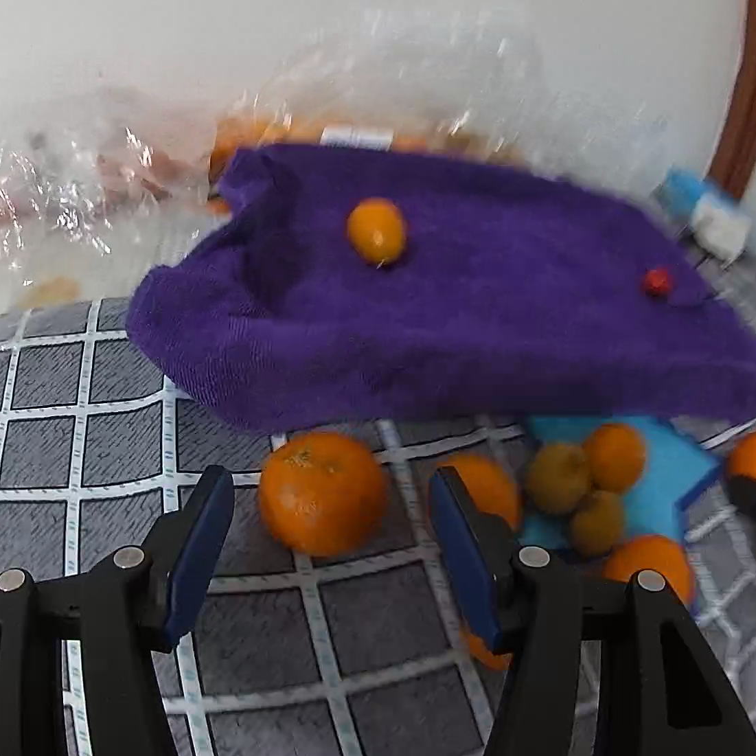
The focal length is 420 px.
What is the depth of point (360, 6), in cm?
29.6
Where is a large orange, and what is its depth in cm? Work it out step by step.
Position in the image: (323, 493)
Edge pixels: (258, 494), (386, 494)
Apparent size = 386 − 258 = 128 px
Physical size ≈ 3.9 cm
Depth = focal length × physical size ÷ apparent size = 420 × 3.9 ÷ 128 = 12.8 cm
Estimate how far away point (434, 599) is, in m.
0.12
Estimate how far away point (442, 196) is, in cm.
29.0
